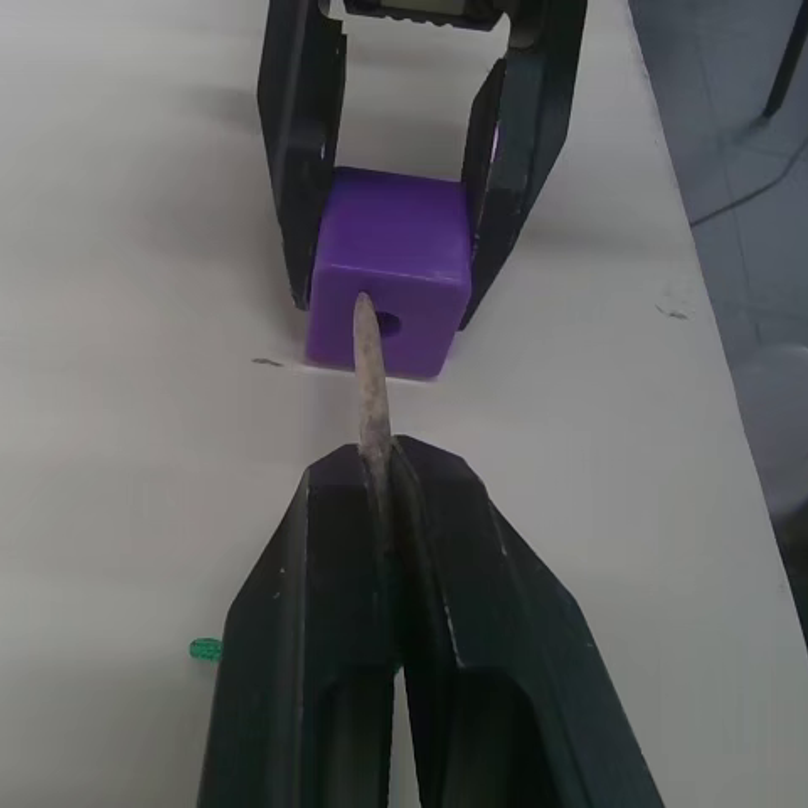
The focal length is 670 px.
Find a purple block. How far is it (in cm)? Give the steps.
Pixel: (394, 243)
Opposite edges: (315, 263), (469, 284)
Apparent size = sqrt((469 - 315)^2 + (284 - 263)^2) = 155 px
Real size: about 2.8 cm
Depth = focal length * real size / apparent size = 670 * 2.8 / 155 = 12.1 cm
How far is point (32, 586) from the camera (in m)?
0.111
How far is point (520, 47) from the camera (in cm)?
12.0
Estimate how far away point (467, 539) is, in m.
0.068
